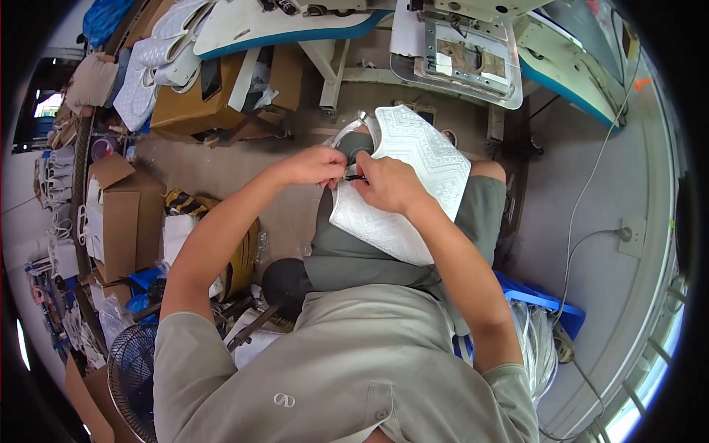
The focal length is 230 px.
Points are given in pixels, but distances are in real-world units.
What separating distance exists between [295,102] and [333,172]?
0.700 meters

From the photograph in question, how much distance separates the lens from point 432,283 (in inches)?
16.00

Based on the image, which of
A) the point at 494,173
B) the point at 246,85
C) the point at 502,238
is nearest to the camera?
the point at 494,173

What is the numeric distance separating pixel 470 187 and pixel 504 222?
63.7 cm

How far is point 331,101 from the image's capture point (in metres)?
0.880

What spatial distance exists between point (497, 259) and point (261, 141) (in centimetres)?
130.3

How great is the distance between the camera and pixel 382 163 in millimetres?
354

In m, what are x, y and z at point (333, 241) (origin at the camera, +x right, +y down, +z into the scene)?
(-0.023, 0.025, 0.450)

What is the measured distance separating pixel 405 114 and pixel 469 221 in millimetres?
272

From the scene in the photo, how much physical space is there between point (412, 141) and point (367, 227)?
22.4cm

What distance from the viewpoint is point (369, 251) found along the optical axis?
1.440 feet

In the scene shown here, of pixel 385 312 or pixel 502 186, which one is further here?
pixel 502 186

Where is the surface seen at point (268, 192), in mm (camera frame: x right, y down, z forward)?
(-123, -58, 349)

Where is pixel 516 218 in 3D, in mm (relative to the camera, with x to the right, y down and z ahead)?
(802, -45, 860)

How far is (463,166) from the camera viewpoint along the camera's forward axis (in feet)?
1.551

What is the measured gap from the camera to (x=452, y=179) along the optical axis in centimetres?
45.6

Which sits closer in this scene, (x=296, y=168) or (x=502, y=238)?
(x=296, y=168)

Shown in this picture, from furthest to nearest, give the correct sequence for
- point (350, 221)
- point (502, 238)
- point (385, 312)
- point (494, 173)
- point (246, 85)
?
1. point (502, 238)
2. point (246, 85)
3. point (494, 173)
4. point (350, 221)
5. point (385, 312)

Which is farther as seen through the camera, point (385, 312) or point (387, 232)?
point (387, 232)

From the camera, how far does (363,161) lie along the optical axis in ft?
1.217

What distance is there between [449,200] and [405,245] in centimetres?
13.8

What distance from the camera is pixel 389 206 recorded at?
33.8 cm

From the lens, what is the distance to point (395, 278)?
41.1 centimetres
